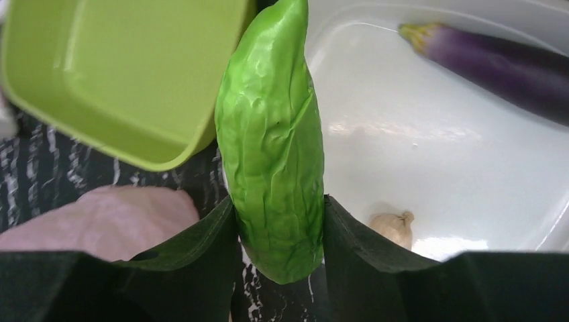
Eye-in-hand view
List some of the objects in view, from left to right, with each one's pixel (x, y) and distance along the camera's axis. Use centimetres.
pink cloth: [107, 223]; 26.5 cm
green plastic container: [137, 82]; 43.5 cm
white plastic tray: [475, 170]; 30.7 cm
purple eggplant: [535, 80]; 25.4 cm

